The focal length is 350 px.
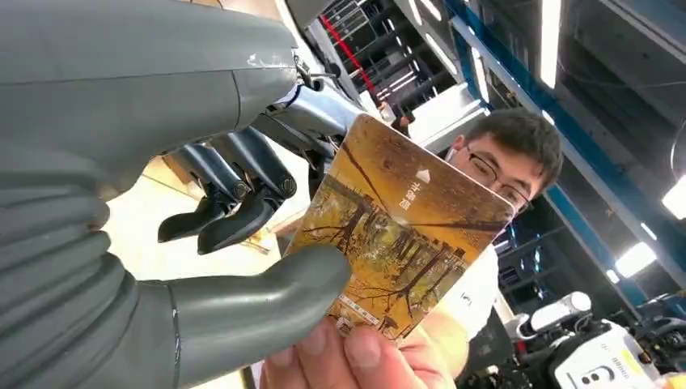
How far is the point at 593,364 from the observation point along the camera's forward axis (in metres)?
1.419

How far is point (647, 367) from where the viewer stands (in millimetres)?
1367
